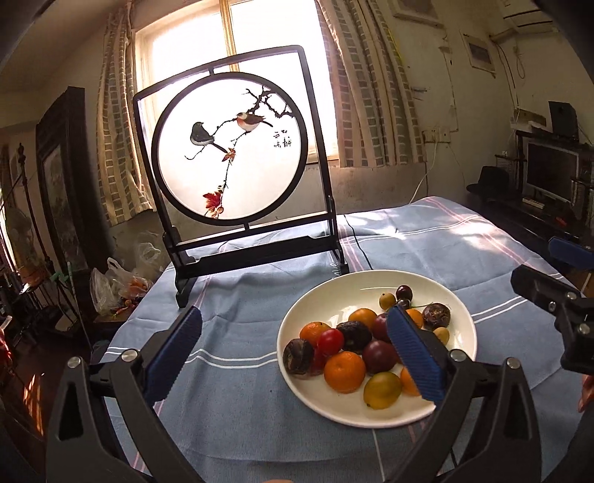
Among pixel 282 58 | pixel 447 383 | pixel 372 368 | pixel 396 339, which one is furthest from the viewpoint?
pixel 282 58

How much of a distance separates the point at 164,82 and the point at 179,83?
3.1 centimetres

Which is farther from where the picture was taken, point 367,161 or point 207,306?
point 367,161

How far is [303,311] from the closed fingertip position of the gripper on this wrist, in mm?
201

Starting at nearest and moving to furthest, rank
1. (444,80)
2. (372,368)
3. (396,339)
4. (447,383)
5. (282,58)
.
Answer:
(447,383)
(396,339)
(372,368)
(282,58)
(444,80)

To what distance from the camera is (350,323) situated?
0.252 meters

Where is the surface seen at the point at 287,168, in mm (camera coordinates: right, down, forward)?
(-12, -144, 416)

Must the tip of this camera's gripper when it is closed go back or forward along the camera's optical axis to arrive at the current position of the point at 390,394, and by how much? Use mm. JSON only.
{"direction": "forward", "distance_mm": 41}

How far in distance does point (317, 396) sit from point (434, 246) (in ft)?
1.337

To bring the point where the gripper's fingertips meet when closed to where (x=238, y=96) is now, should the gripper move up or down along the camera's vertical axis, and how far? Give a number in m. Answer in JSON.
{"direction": "up", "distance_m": 0.305}

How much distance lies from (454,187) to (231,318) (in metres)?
1.324

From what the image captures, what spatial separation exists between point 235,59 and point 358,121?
693 mm

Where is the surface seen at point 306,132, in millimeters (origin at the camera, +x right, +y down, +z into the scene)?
(25, -210, 394)

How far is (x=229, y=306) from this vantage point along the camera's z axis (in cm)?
38.4

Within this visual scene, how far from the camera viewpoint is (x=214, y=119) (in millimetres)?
356

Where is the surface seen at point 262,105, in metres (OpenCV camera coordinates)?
(-0.058, -0.255, 0.362)

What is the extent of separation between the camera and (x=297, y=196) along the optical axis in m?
1.151

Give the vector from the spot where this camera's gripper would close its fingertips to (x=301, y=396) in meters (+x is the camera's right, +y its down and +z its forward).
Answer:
(0.008, 0.115, 0.059)

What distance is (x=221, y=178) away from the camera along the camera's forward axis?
15.85 inches

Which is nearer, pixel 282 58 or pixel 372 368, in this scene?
pixel 372 368

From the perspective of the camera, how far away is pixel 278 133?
0.389 meters

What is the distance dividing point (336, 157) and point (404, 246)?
69.8cm

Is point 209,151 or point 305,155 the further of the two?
point 305,155

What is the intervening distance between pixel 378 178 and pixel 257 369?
1.079 meters

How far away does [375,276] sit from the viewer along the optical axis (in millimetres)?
354

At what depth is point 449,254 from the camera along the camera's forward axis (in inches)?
15.85

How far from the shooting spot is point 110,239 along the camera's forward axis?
3.857ft
